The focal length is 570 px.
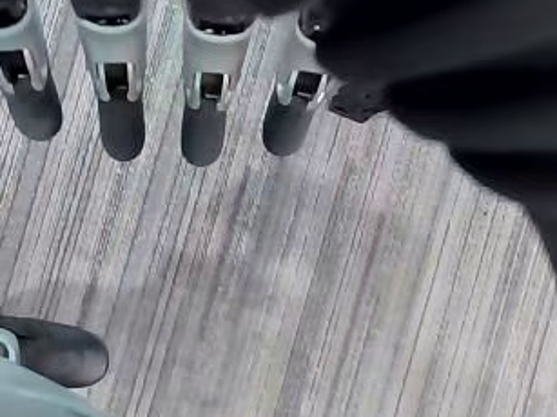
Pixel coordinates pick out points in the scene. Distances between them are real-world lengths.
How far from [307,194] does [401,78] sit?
23.18 inches

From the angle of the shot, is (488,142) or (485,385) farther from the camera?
(485,385)

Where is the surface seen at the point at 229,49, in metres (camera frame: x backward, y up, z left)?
(-0.140, 0.037, 0.012)

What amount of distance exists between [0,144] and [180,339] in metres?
0.276

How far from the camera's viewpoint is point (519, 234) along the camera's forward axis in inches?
31.32

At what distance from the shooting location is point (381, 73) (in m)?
0.080

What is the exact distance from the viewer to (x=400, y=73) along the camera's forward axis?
0.079 m

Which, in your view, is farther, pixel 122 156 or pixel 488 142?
pixel 122 156

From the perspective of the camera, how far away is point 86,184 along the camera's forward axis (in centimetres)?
56.4

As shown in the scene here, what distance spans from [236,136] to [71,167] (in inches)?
7.31

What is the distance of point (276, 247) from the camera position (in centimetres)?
65.1

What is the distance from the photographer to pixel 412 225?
28.65 inches

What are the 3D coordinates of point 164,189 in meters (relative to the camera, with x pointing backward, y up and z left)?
(-0.602, 0.022, 0.124)

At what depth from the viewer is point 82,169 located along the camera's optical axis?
56.3cm

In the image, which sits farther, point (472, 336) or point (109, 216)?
point (472, 336)

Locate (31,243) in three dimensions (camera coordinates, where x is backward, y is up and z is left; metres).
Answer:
(-0.534, -0.033, 0.249)

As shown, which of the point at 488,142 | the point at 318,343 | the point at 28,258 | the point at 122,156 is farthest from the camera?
the point at 318,343

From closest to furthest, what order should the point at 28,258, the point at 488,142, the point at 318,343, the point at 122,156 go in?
1. the point at 488,142
2. the point at 122,156
3. the point at 28,258
4. the point at 318,343

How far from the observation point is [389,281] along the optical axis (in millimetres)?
710

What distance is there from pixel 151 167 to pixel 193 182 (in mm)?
49

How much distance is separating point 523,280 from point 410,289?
0.555ft

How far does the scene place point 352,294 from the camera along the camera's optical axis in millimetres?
687

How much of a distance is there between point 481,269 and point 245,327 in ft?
1.063
